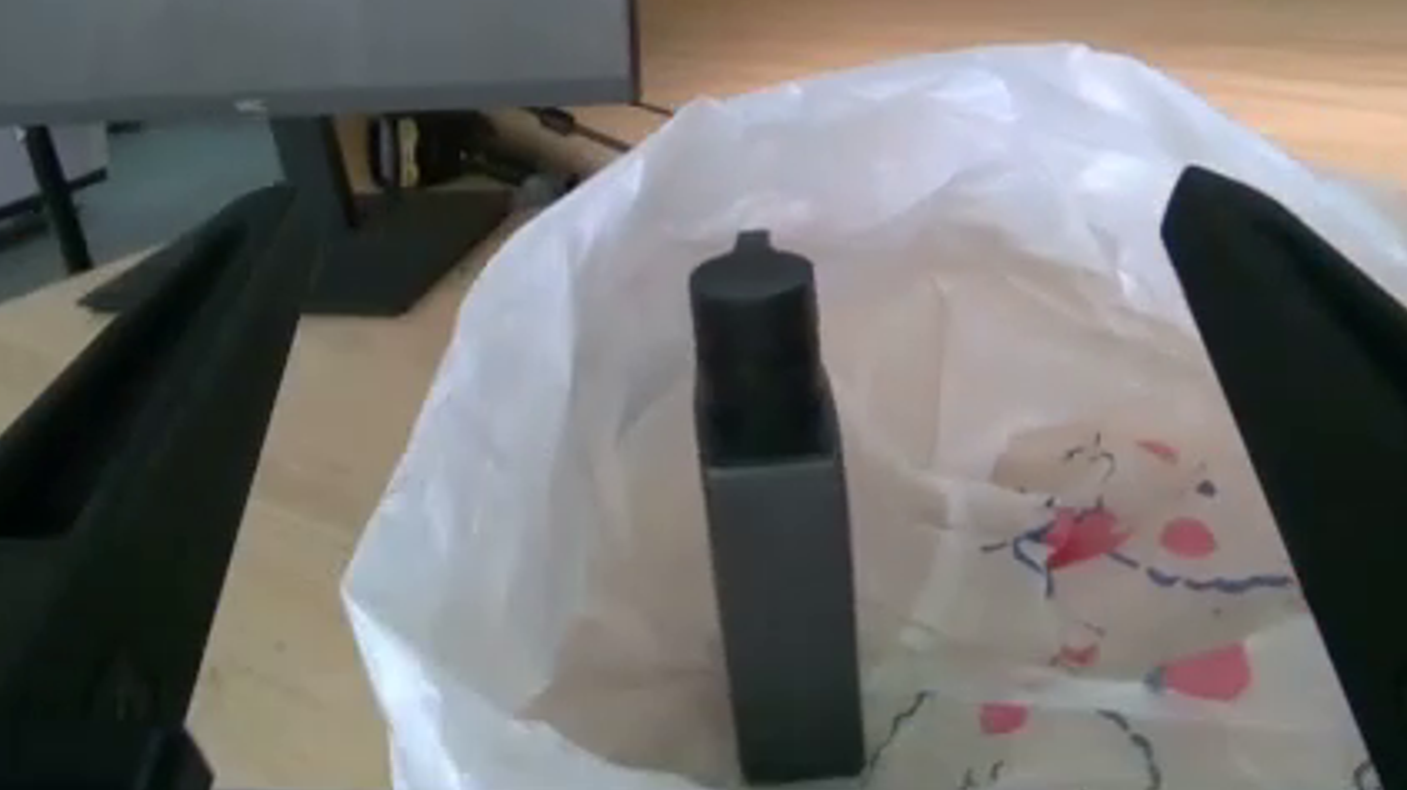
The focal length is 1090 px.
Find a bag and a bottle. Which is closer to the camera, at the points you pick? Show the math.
Bag: at (1141, 288), depth ≈ 34.0 cm
Bottle: at (771, 525), depth ≈ 25.8 cm
Comparison: 25.8 < 34.0
Closer to the camera: bottle
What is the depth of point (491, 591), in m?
0.220
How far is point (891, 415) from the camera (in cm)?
37.3
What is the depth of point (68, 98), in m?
0.716
